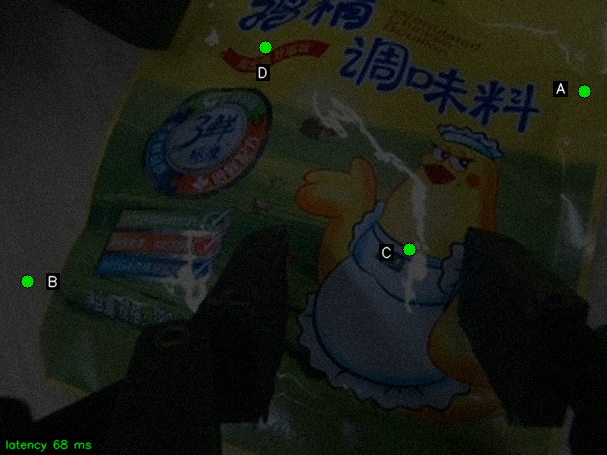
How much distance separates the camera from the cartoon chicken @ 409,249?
approximately 109 millimetres
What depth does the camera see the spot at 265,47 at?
approximately 143 millimetres
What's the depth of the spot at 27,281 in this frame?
approximately 155 millimetres
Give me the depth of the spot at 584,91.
approximately 129 millimetres
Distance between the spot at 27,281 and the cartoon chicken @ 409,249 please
approximately 131 millimetres
